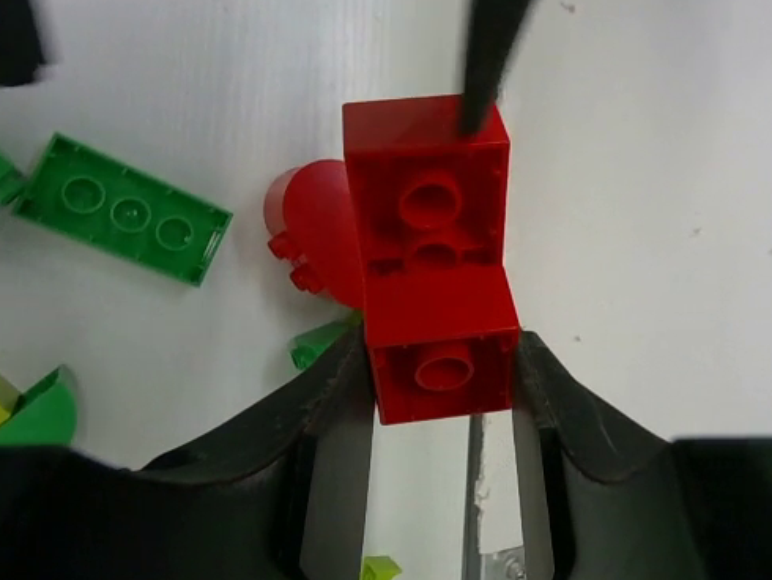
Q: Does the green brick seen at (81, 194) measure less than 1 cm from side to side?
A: Nope.
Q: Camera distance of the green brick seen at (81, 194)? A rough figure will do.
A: 21 cm.
